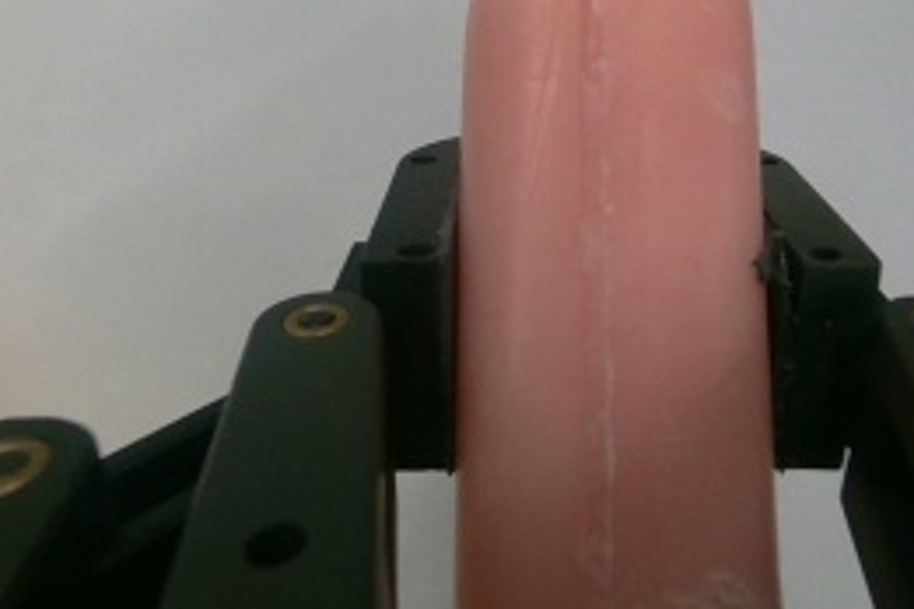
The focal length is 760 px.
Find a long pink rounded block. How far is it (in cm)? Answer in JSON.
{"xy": [614, 386], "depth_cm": 7.4}
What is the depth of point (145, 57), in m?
0.213
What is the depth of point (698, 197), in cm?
7.8
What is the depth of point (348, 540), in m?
0.052
